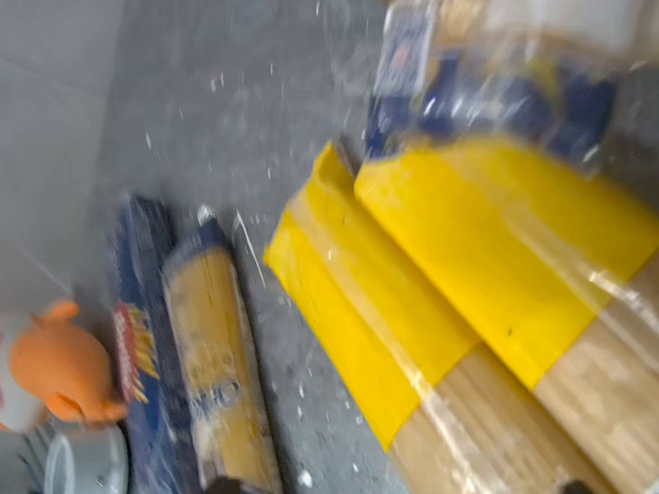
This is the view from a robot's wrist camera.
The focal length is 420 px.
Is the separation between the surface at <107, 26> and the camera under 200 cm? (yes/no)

Yes.

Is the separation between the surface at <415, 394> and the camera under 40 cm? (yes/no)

Yes.

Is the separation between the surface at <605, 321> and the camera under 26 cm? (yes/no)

Yes.

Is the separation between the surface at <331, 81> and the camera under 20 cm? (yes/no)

No.

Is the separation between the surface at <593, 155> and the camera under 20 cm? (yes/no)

Yes.

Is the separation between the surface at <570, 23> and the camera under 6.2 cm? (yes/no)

No.

